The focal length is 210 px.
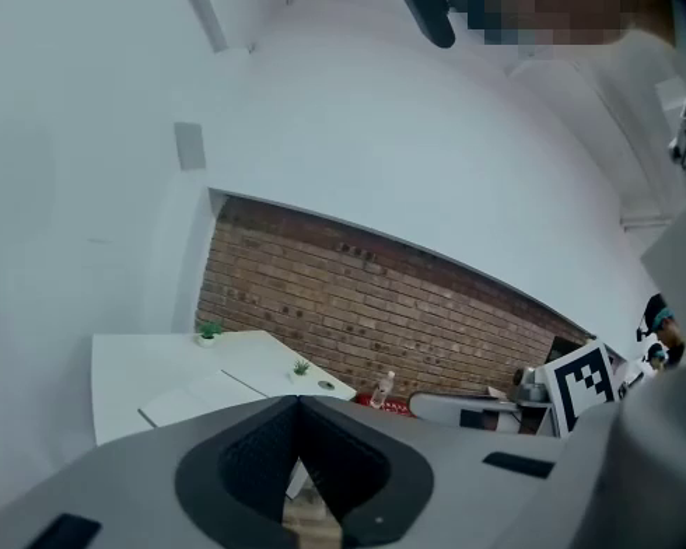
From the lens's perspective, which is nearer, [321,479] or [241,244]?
[321,479]

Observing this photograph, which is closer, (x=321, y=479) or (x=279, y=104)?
(x=321, y=479)

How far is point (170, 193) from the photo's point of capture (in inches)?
30.56

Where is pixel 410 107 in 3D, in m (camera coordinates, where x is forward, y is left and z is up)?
(1.030, -0.411, 0.937)

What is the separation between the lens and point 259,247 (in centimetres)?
108.4

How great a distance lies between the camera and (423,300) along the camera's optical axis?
4.071 feet

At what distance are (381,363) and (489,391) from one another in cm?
91.9

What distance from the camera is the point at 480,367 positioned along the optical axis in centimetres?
133.2

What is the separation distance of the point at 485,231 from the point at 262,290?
1294 mm

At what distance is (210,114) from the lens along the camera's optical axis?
81.9 cm

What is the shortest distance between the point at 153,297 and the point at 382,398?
4.426 ft

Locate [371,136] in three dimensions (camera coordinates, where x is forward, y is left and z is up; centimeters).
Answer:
(100.1, -16.5, 70.5)

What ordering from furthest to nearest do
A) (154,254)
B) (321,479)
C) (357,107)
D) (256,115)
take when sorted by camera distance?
(357,107)
(256,115)
(154,254)
(321,479)

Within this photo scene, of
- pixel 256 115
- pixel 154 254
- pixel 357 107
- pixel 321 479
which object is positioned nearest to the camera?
pixel 321 479

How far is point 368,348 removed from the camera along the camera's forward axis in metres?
1.191

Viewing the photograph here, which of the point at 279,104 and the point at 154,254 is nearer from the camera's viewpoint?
the point at 154,254

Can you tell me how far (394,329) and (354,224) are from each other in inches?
25.13

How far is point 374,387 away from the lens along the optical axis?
1.206 meters

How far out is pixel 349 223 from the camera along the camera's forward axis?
3.399 feet

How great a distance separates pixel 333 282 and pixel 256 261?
1.438 feet

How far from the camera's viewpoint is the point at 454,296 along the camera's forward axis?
127.7 centimetres

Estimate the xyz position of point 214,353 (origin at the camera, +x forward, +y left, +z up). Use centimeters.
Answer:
(66.0, 47.1, -29.6)

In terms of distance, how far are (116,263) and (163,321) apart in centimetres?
38.7
